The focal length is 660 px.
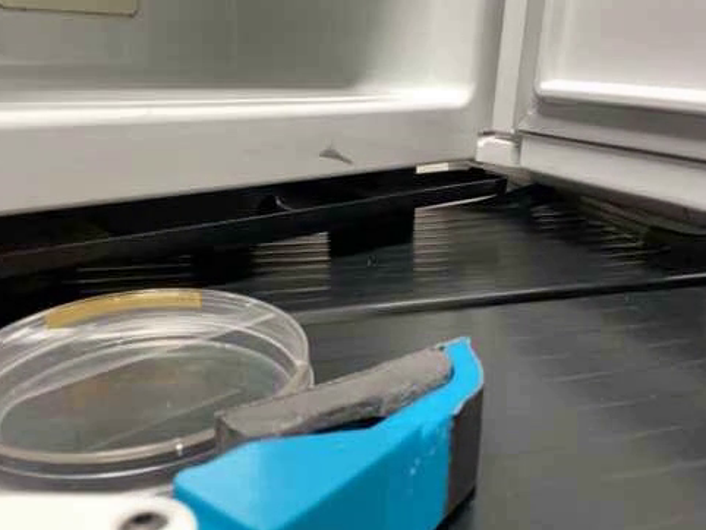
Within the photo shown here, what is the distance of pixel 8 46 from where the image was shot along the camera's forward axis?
1.568 ft

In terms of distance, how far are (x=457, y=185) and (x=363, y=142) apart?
70 millimetres

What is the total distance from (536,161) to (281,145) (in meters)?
0.144

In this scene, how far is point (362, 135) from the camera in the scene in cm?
34.1

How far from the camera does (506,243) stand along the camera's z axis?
35.7 centimetres

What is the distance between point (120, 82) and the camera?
518 mm

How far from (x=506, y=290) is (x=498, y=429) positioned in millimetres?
114

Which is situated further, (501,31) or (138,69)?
(138,69)

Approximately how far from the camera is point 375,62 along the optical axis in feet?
1.455

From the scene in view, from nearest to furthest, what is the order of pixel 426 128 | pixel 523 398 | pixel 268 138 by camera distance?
pixel 523 398, pixel 268 138, pixel 426 128

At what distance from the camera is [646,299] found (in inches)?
11.13

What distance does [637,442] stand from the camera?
0.184m

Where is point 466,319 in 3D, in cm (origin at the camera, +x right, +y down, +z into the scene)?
(4.6, 2.2, 26.5)

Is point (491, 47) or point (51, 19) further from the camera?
point (51, 19)

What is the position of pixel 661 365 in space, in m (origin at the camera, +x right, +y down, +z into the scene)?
(0.107, 0.035, 0.227)

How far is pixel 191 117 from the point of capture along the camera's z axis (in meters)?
0.274

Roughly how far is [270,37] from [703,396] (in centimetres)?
43.4

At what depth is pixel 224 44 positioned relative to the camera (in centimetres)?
56.1

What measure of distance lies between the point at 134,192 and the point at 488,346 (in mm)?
151

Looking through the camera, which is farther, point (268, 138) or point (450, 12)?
point (450, 12)

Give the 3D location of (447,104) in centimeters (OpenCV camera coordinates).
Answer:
(5.4, -9.1, 37.6)

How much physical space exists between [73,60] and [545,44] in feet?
1.158

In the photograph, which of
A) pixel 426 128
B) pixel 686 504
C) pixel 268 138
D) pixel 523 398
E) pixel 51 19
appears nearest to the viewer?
pixel 686 504
